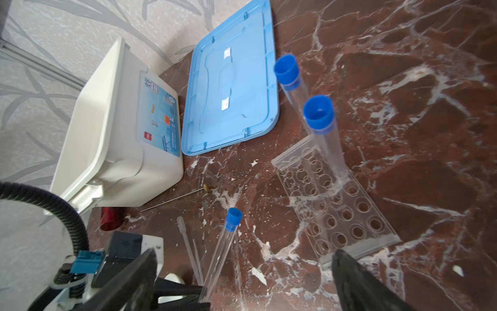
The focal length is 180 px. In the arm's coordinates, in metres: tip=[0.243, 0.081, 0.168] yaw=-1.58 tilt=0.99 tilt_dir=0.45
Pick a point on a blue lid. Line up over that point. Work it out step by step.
Blue lid: at (232, 107)
Going straight down, the gripper lands at: (313, 241)
Offset right in the image ≈ -0.127 m
Offset up in the image ≈ 0.241 m
Image right, in the arm's axes = (cos(yaw), sin(yaw)) = (cos(-1.58), sin(-1.58)) = (-0.009, -1.000)
Image up, in the arm's axes = (-sin(yaw), cos(yaw)) = (1.000, -0.009)
Move = offset right * image right + offset up * image up = -0.127 * (-0.009, -1.000) + 0.241 * (1.000, -0.009) = (0.242, 0.125) m
Target = tip + move = (0.243, 0.081) + (0.242, 0.125) = (0.485, 0.206) m
Length of the move = sqrt(0.242^2 + 0.125^2) = 0.272 m
Already lined up (within 0.02 m)? 0.272 >= 0.02, so no
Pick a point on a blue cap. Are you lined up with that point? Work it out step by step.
Blue cap: at (287, 71)
Going straight down, the gripper lands at: (313, 241)
Offset right in the image ≈ 0.037 m (as if seen from straight overhead; perspective puts the point's pixel left of the landing spot)
Offset up in the image ≈ 0.101 m
Image right, in the arm's axes = (cos(yaw), sin(yaw)) = (cos(-1.58), sin(-1.58)) = (-0.009, -1.000)
Image up, in the arm's axes = (-sin(yaw), cos(yaw)) = (1.000, -0.009)
Move = offset right * image right + offset up * image up = 0.037 * (-0.009, -1.000) + 0.101 * (1.000, -0.009) = (0.101, -0.038) m
Target = tip + move = (0.243, 0.081) + (0.101, -0.038) = (0.344, 0.043) m
Length of the move = sqrt(0.101^2 + (-0.038)^2) = 0.108 m
Lined up (within 0.02 m)? 0.108 >= 0.02, so no
